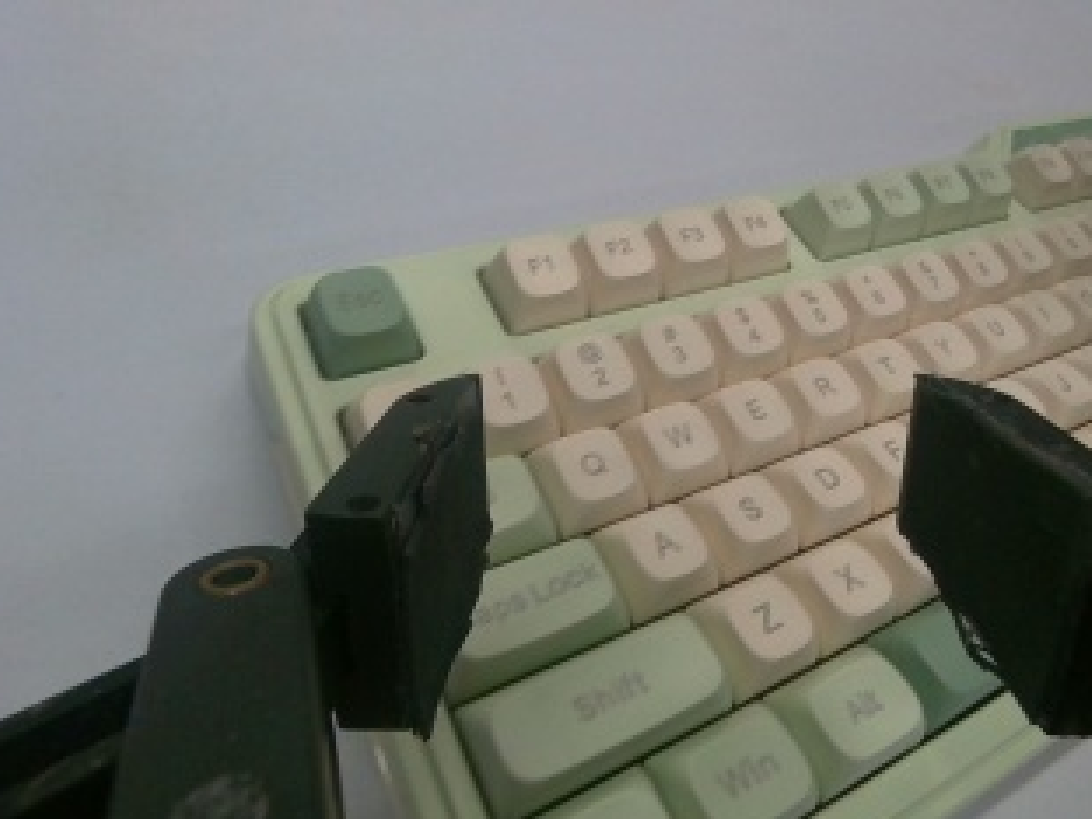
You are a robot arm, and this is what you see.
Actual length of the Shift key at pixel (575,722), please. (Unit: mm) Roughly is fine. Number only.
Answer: 39
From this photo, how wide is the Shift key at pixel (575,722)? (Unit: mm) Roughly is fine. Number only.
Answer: 17
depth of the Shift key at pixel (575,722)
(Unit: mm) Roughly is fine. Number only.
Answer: 111
